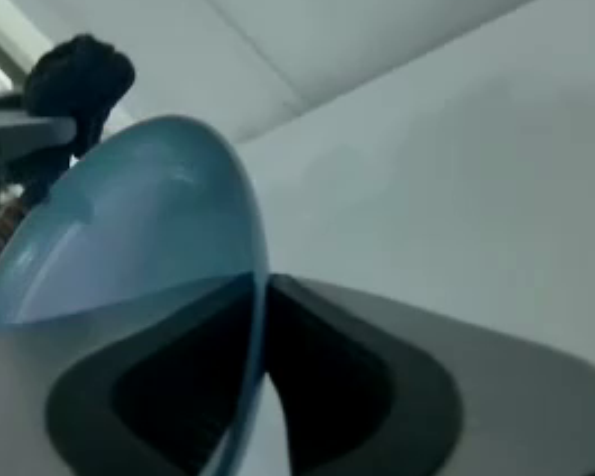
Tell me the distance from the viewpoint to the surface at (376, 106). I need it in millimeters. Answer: 360 mm.
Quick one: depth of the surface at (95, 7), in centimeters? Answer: 47.0 cm.
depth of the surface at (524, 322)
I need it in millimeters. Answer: 170 mm.
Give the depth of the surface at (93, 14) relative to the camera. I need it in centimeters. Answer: 48.5 cm.
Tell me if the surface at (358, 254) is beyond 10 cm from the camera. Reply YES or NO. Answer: YES.
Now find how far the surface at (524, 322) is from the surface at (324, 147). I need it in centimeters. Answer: 29.1 cm.
